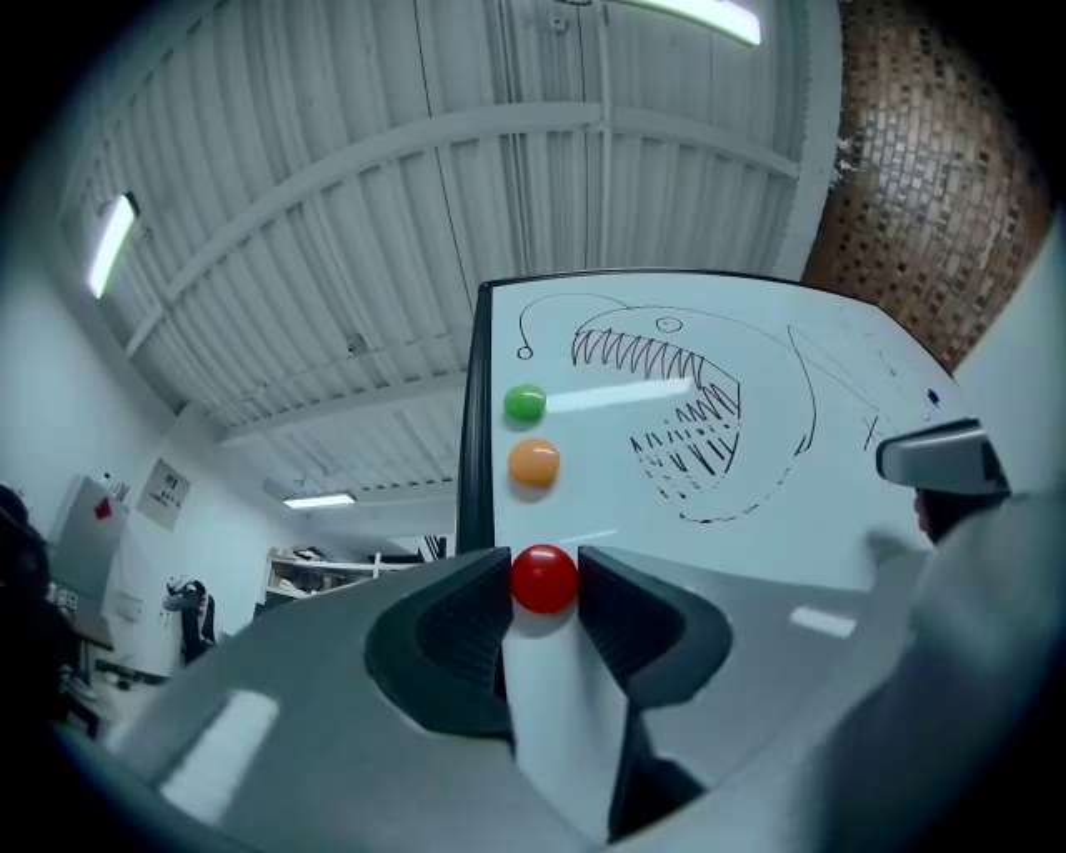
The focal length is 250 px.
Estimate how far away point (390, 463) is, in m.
2.574
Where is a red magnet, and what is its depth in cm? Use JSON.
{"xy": [545, 577], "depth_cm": 9.9}
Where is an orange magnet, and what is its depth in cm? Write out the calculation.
Location: (535, 463)
Edge pixels: (508, 463), (558, 463)
Size in the image = 558 - 508 = 50 px
True size: about 2.8 cm
Depth = focal length * true size / size in the image = 250 * 2.8 / 50 = 14.0 cm
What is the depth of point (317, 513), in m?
2.783
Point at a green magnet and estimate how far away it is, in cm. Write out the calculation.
Location: (523, 404)
Edge pixels: (503, 402), (545, 402)
Size in the image = 545 - 503 = 42 px
True size: about 2.8 cm
Depth = focal length * true size / size in the image = 250 * 2.8 / 42 = 16.7 cm
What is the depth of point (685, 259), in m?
1.359
